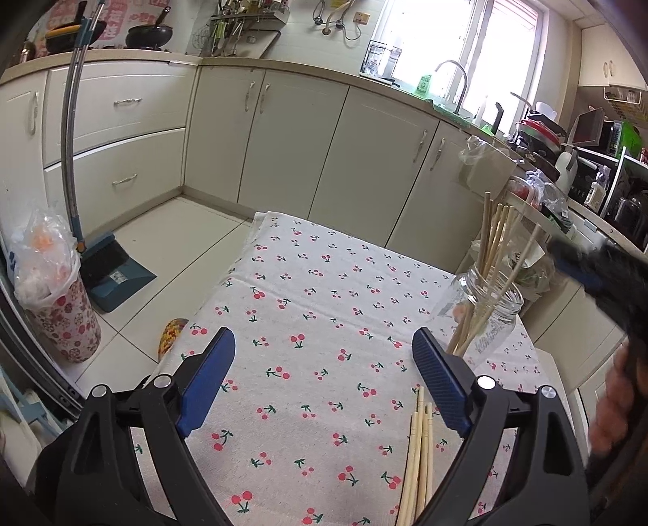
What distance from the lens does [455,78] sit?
3.449ft

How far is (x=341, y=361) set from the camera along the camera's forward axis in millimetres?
223

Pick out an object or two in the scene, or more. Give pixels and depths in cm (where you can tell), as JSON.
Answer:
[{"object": "cherry-print cloth", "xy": [316, 324], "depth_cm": 25.1}, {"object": "bag", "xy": [57, 308]}, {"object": "glass jar", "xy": [484, 314]}]

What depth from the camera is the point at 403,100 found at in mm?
766

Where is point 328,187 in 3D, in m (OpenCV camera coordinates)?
(0.025, -0.326, 1.034)

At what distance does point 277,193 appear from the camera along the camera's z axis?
1.11 m

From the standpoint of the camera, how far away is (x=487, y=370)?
0.26 meters

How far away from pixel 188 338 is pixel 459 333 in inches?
9.89

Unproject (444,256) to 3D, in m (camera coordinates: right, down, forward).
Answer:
(0.550, -0.030, 1.034)

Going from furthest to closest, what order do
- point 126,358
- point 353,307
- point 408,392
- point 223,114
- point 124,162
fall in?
point 223,114 → point 124,162 → point 126,358 → point 353,307 → point 408,392

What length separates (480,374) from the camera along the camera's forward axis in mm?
248

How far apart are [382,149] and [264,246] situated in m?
0.77

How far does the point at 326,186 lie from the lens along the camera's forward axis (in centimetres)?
103.6

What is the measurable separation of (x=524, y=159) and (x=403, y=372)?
1.00 m

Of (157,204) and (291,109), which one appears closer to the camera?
(291,109)

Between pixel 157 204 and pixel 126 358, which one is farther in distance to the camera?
pixel 157 204

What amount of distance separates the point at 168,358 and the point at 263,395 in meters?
0.08

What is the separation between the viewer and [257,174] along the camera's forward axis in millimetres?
1078
